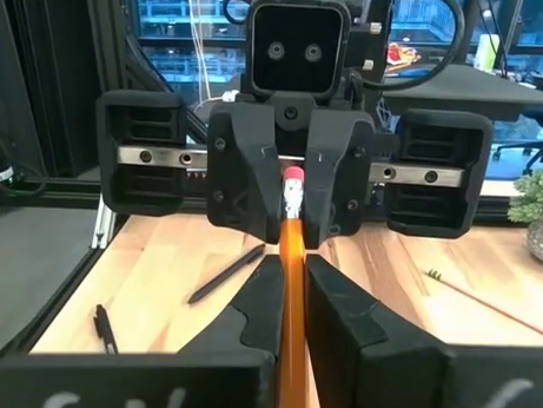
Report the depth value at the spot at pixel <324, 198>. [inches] The camera is 5.6 in from the spot at pixel <324, 198>.
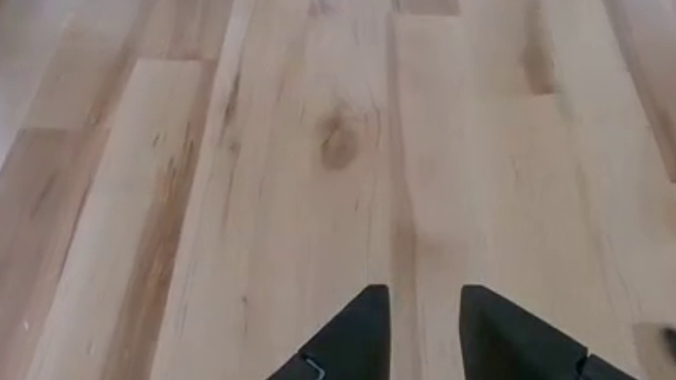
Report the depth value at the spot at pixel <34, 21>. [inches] The camera is 12.9 in from the spot at pixel <34, 21>.
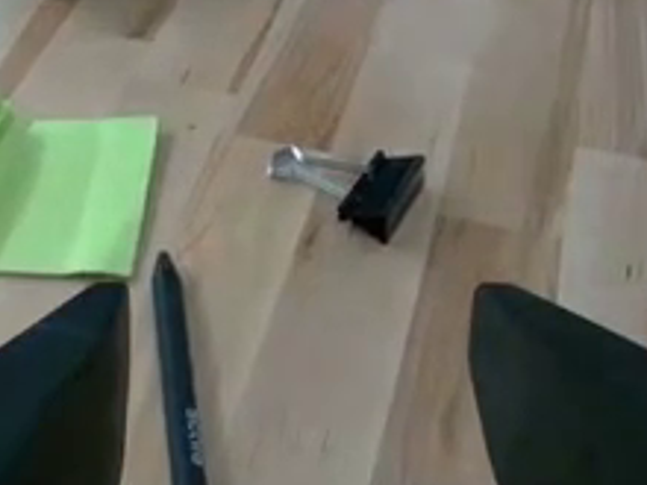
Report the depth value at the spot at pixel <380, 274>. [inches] The camera is 13.1 in from the spot at pixel <380, 274>.
